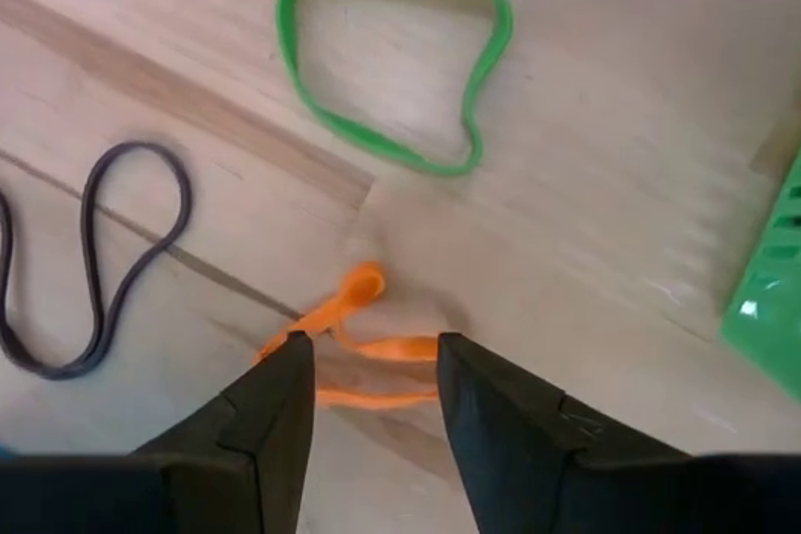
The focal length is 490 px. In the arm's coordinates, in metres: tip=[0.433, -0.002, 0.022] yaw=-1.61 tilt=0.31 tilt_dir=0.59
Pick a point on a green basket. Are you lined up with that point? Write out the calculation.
Green basket: pixel (767, 325)
Where the gripper would land: (387, 326)
Offset right in the image ≈ 0.082 m
Offset up in the image ≈ 0.006 m
Image right, in the arm's axes = (cos(yaw), sin(yaw)) = (cos(-1.61), sin(-1.61)) = (-0.039, -0.999)
Image up, in the arm's axes = (-sin(yaw), cos(yaw)) = (0.999, -0.039)
Move = offset right × image right + offset up × image up = 0.082 × (-0.039, -0.999) + 0.006 × (0.999, -0.039) = (0.003, -0.082) m
Target = tip + move = (0.433, -0.002) + (0.003, -0.082) = (0.436, -0.084) m
Length of the move = √(0.003² + (-0.082)²) = 0.082 m
Lined up (within 0.02 m)? 0.082 ≥ 0.02, so no
